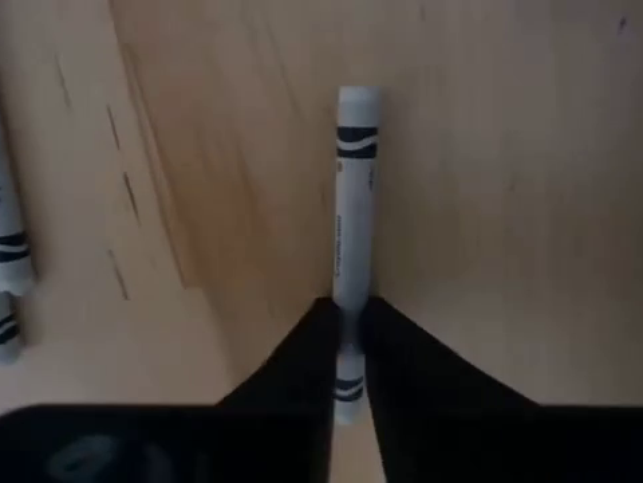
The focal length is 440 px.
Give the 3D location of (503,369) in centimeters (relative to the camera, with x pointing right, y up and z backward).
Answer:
(4.7, -3.3, -11.3)

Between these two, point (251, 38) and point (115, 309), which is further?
point (115, 309)

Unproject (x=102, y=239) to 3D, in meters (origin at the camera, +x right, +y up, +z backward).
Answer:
(-0.055, 0.000, -0.108)

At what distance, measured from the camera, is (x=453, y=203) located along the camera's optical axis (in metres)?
0.101

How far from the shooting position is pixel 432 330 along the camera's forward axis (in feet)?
0.363

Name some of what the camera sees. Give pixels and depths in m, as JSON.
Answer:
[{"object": "silver-grey crayon", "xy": [352, 213], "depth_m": 0.095}]

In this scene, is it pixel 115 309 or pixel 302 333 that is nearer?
pixel 302 333

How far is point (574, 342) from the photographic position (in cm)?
11.0

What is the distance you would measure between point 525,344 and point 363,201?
5.7 cm

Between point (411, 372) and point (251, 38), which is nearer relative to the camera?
point (411, 372)

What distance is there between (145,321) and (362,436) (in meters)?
0.068

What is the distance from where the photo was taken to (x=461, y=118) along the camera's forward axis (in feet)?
0.311

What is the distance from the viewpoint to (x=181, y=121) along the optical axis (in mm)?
98

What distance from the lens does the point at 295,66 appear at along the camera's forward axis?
0.306 feet

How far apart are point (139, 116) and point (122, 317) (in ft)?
0.173

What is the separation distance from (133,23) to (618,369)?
0.142m

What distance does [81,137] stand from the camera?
0.100 metres

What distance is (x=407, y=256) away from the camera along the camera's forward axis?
0.344 ft
